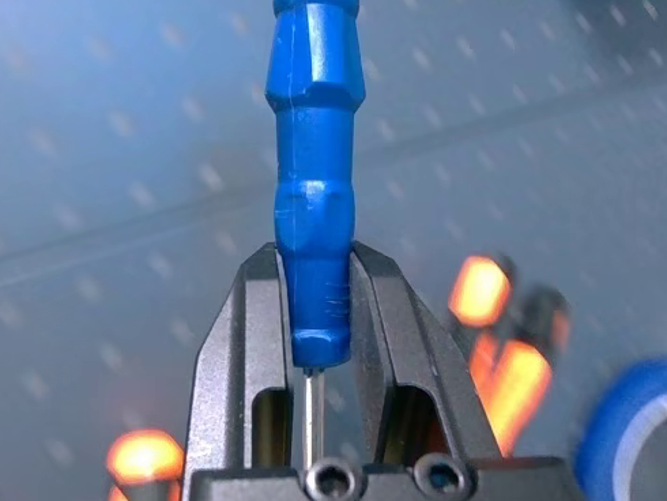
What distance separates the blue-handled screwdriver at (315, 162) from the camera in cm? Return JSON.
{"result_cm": 11.9}
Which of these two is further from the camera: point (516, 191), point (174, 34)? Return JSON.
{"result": "point (516, 191)"}
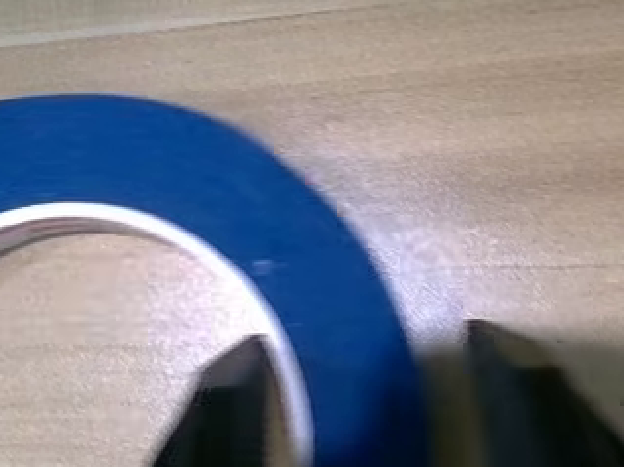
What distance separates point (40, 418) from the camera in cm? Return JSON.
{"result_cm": 17.0}
